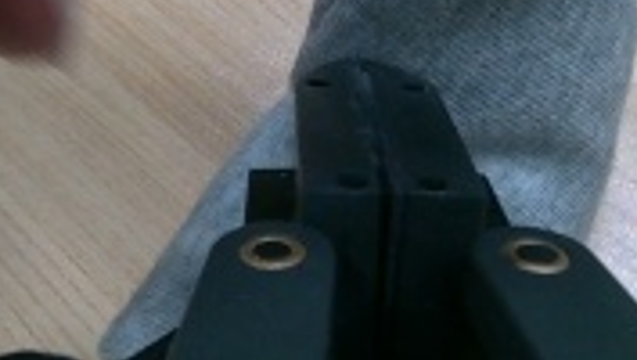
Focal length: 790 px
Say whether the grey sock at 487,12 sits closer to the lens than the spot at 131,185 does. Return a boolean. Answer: True
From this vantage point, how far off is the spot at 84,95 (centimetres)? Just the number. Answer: 15.1
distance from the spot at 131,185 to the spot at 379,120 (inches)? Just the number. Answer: 2.7
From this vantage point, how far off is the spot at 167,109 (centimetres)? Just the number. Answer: 14.7
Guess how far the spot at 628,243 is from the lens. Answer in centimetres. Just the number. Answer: 12.2
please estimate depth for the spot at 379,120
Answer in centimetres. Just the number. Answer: 8.4
